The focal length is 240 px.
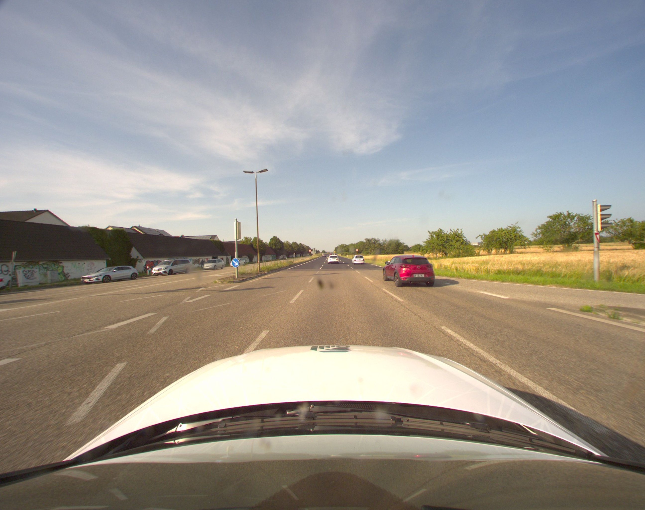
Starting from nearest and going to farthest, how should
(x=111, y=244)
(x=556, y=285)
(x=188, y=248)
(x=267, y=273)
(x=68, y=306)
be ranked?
(x=68, y=306) → (x=556, y=285) → (x=267, y=273) → (x=111, y=244) → (x=188, y=248)

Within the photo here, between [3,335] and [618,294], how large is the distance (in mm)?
17485

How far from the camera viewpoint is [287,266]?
29.7 m

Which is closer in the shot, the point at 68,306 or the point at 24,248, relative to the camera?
the point at 68,306

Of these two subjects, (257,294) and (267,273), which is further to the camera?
(267,273)

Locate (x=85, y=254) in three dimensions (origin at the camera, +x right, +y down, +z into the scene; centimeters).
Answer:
(-2864, 12, 2865)

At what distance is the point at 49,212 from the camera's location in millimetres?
38227

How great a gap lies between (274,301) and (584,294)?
10.9m

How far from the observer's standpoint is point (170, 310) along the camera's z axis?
7010 mm

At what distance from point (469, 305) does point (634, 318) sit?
10.1ft

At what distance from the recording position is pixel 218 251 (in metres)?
63.5

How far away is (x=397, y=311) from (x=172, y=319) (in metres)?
5.70

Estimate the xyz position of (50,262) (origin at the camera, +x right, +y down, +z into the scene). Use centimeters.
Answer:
(-2859, 91, 2499)

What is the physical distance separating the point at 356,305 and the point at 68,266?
35.3 m

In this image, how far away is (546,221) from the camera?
42.9 m

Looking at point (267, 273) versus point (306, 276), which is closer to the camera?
point (306, 276)

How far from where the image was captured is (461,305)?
23.2 ft

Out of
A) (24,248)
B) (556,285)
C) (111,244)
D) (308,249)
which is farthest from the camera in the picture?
(308,249)

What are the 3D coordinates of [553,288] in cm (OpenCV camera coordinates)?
(956, 146, 1020)

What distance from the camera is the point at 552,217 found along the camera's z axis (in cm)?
4071

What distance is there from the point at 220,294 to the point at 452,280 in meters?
12.3

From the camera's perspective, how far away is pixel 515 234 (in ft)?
129

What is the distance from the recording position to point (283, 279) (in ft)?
51.8
